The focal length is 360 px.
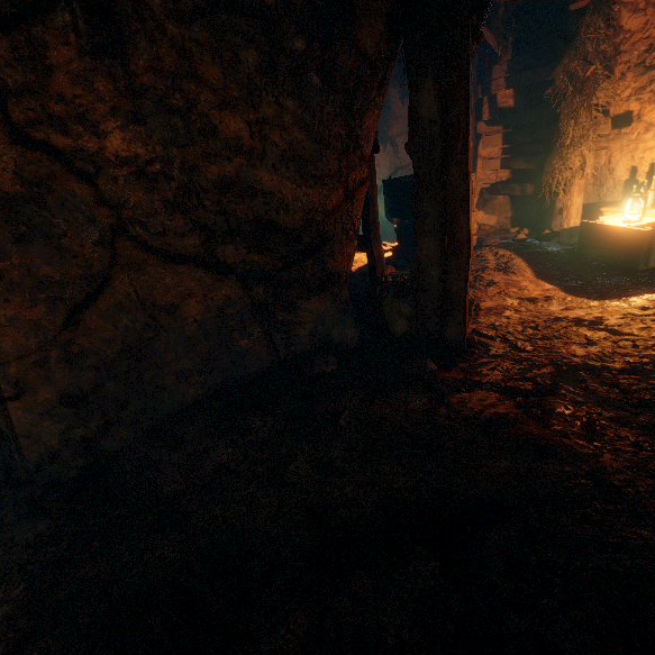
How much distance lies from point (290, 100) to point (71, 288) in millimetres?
2390

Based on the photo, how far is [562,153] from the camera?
6.50 m

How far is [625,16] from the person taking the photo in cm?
550

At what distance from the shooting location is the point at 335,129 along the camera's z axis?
3.33 metres

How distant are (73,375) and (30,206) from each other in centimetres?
134

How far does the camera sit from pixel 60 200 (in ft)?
8.80

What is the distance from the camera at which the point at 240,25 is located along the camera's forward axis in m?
2.70

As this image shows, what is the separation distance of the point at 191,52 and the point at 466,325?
3504mm

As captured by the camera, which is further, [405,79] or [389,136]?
[389,136]

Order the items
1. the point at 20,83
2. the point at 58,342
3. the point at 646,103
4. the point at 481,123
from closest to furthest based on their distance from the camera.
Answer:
the point at 20,83
the point at 58,342
the point at 646,103
the point at 481,123

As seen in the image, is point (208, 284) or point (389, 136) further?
point (389, 136)

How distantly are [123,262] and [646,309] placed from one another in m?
5.42

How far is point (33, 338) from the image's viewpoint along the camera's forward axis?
9.11 ft

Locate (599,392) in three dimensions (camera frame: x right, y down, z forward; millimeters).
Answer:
(2388, 571, 3249)

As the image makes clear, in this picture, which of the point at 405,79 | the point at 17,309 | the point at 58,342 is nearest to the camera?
the point at 17,309

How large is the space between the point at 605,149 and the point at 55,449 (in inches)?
343

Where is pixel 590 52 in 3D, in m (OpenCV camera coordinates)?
(4.06, -4.27, 5.70)

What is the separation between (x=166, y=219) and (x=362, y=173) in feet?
6.60

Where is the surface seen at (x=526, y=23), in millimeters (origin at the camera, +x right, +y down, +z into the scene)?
(3439, -5285, 6342)

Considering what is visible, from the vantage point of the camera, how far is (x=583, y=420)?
3014 mm

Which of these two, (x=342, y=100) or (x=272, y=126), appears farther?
(x=342, y=100)

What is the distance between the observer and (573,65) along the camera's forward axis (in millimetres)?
5873

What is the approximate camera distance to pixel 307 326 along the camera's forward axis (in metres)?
4.42
